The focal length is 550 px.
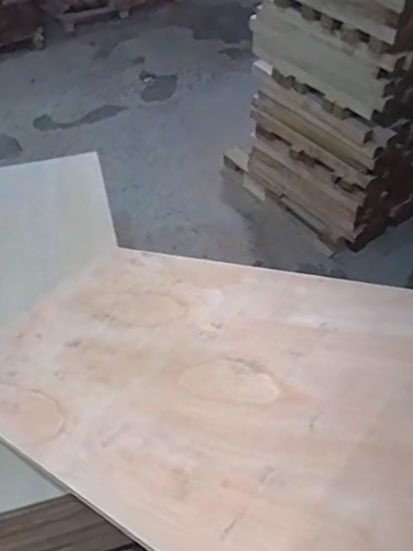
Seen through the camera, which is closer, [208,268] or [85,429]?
[85,429]

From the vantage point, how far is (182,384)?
98.4 cm

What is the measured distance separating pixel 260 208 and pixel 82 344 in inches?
63.82

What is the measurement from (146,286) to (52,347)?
0.258 m

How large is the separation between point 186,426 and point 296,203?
1798 mm

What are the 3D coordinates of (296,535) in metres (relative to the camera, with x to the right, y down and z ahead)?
(0.108, 0.312, 0.662)

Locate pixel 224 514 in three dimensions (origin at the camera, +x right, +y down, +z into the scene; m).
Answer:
(0.024, 0.315, 0.730)

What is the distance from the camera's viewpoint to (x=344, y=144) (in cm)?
212.9

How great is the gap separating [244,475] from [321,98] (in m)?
1.633

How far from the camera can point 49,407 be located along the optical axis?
1.064 m

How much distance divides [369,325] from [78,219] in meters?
1.258

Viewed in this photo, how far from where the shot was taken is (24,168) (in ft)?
6.279

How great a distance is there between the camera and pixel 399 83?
181.1cm

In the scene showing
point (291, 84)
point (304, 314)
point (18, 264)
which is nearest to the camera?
point (304, 314)

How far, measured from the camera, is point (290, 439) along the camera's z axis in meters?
0.795

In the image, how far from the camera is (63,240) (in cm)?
191.9

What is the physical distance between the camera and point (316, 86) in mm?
2038

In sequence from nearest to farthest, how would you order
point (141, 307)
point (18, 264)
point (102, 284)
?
1. point (141, 307)
2. point (102, 284)
3. point (18, 264)

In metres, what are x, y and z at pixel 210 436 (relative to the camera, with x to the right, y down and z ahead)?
(0.007, 0.247, 0.853)

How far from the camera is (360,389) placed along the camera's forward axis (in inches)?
32.22

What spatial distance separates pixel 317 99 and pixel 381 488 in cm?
169.4

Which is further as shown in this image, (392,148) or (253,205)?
(253,205)

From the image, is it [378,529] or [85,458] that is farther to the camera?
[85,458]
